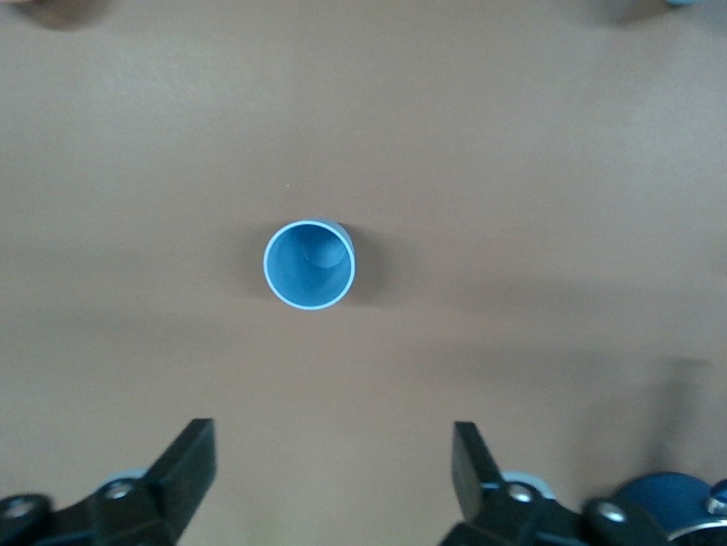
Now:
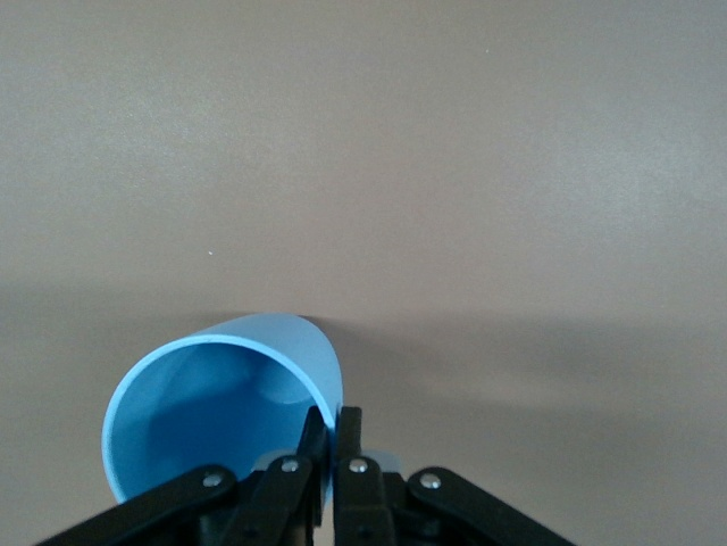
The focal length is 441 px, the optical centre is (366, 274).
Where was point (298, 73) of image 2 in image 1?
[336, 94]
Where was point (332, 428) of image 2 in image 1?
on the gripper
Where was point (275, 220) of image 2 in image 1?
[324, 172]
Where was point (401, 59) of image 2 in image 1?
[390, 86]
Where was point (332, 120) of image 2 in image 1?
[353, 119]
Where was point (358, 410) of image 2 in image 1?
on the gripper
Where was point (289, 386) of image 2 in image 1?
[331, 258]
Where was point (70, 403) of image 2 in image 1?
[219, 267]
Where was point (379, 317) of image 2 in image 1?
[378, 223]
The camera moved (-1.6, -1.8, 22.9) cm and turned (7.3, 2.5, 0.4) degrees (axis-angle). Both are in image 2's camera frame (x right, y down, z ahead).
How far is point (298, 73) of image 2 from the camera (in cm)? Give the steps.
Match in image 1: (336, 94)
Lens distortion: small
Without the rotation = (336, 94) rotated by (-7.3, -2.5, -0.4) degrees = (317, 156)
Parallax in y = 156 - 73 = 83 px
Pixels from centre = 156 - 274 = -118 px
Depth = (focal length * move down - pixels from centre * move ahead) / parallax = (441 * (-1.8) - (-118) * 22.9) / 83 = (-793.8 - (-2702.2)) / 83 = 1908.4 / 83 = 23.0 cm
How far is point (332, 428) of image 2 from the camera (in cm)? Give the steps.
Match in image 1: it moves with the camera, so can't triangulate
Estimated depth ≈ 14.4 cm
